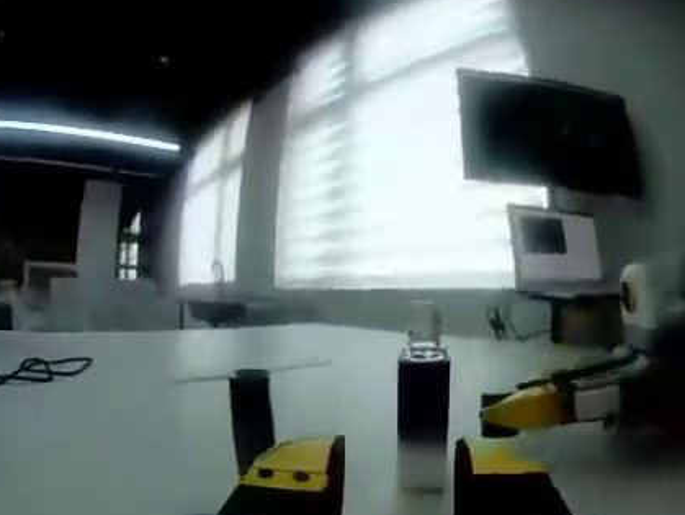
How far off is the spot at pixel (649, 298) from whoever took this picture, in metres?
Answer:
0.156 m
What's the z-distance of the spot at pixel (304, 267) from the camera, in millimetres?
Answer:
2148 mm
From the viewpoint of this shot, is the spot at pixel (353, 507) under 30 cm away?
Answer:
yes
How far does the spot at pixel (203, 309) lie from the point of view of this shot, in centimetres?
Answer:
228.6 cm
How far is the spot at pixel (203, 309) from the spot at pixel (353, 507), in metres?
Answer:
2.347 m
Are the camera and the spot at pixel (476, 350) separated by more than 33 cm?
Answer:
yes
